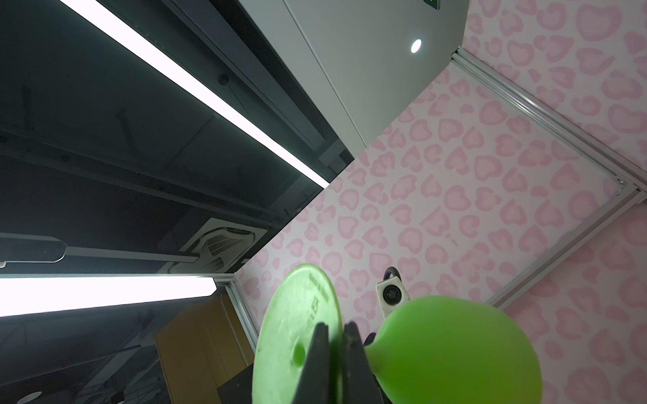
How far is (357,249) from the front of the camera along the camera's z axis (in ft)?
2.63

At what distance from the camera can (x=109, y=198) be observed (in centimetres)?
222.3

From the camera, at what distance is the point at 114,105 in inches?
79.36

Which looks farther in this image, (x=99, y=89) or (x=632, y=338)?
(x=99, y=89)

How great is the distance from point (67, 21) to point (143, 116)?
718 mm

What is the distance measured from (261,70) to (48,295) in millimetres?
2136

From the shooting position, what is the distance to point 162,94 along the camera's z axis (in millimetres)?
2146

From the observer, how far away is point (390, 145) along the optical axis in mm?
827

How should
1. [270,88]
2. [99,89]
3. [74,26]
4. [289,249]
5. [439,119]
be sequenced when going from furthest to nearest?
[270,88]
[99,89]
[74,26]
[289,249]
[439,119]

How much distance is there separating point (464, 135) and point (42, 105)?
2.59 m

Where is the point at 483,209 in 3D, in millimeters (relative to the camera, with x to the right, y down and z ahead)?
(439, 18, 683)

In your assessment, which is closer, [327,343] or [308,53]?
[327,343]

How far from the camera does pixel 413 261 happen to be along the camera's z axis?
73.1 cm

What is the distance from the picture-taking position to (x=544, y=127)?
0.65 m

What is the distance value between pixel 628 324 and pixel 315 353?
82.7cm

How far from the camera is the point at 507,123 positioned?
697 mm

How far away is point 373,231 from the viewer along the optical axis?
0.79m

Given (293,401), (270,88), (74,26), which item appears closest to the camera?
(293,401)

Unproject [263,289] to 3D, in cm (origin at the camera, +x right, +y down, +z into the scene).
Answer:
(-20.2, 27.8, 88.8)

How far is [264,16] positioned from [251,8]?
8.0 cm

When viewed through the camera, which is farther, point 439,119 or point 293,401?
point 439,119

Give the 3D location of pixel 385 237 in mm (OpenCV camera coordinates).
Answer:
(190, 101, 776)

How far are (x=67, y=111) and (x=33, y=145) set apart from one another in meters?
0.50
